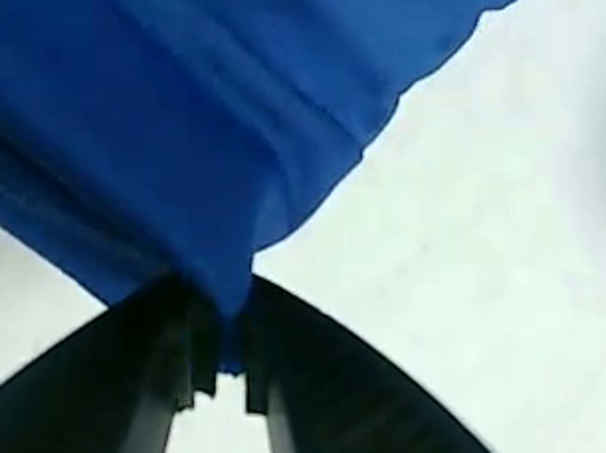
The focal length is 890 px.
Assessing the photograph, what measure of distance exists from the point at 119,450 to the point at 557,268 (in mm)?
117

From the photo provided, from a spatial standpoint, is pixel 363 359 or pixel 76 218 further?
pixel 76 218

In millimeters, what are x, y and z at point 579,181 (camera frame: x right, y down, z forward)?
(56, -9, 183)

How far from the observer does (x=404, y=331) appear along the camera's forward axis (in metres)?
0.187

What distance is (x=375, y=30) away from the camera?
158 millimetres

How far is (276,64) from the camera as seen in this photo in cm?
15.3

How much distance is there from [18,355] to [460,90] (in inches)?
3.97

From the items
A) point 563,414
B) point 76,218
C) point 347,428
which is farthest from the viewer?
point 563,414

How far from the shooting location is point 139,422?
105 mm

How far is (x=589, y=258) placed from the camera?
0.188m

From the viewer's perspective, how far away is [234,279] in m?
0.138

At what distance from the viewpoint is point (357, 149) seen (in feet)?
0.548

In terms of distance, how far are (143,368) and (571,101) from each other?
107 mm

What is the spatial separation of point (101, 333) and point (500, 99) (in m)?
0.095

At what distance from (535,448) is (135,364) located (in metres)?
0.114

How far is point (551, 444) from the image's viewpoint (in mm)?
198

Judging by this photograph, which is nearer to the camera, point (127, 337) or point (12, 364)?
point (127, 337)

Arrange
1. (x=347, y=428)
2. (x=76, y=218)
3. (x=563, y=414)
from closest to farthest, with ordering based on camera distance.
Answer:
(x=347, y=428) → (x=76, y=218) → (x=563, y=414)

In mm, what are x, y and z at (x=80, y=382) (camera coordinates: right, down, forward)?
(-27, 19, 109)

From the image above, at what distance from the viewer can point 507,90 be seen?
17.6cm

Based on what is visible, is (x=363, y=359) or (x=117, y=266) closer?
(x=363, y=359)

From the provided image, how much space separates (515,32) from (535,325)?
0.061 metres

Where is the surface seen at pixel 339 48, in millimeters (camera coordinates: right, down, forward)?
(6, -31, 156)
